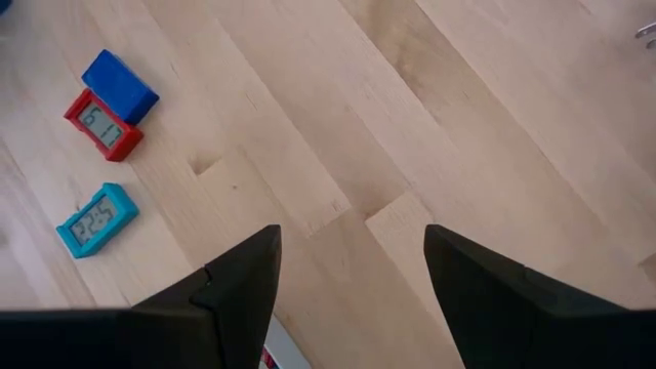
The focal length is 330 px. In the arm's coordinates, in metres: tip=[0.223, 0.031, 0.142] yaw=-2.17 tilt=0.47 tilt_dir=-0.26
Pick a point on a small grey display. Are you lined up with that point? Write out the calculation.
Small grey display: pixel (106, 129)
Going straight down, the gripper lands at: (373, 221)
Error right in the picture: about -0.233 m
Error up in the picture: about 0.079 m
Picture right, in the arm's axes = (cos(yaw), sin(yaw)) = (cos(-2.17), sin(-2.17)) = (-0.564, -0.826)
Picture up, in the arm's axes = (-sin(yaw), cos(yaw)) = (0.826, -0.564)
Move = error right * picture right + error up * picture up = -0.233 * (-0.564, -0.826) + 0.079 * (0.826, -0.564) = (0.197, 0.148) m
New position = tip + move = (0.223, 0.031) + (0.197, 0.148) = (0.420, 0.179) m
Distance to move = sqrt(0.197^2 + 0.148^2) = 0.246 m
Lined up (within 0.02 m)? 0.246 >= 0.02, so no
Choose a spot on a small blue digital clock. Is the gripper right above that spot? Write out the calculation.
Small blue digital clock: pixel (96, 223)
Going straight down, the gripper lands at: (373, 221)
Error right in the picture: about -0.237 m
Error up in the picture: about -0.003 m
Picture right, in the arm's axes = (cos(yaw), sin(yaw)) = (cos(-2.17), sin(-2.17)) = (-0.564, -0.826)
Picture up, in the arm's axes = (-sin(yaw), cos(yaw)) = (0.826, -0.564)
Move = error right * picture right + error up * picture up = -0.237 * (-0.564, -0.826) + (-0.003) * (0.826, -0.564) = (0.131, 0.197) m
New position = tip + move = (0.223, 0.031) + (0.131, 0.197) = (0.354, 0.228) m
Distance to move = sqrt(0.131^2 + 0.197^2) = 0.237 m
Lined up (within 0.02 m)? 0.237 >= 0.02, so no
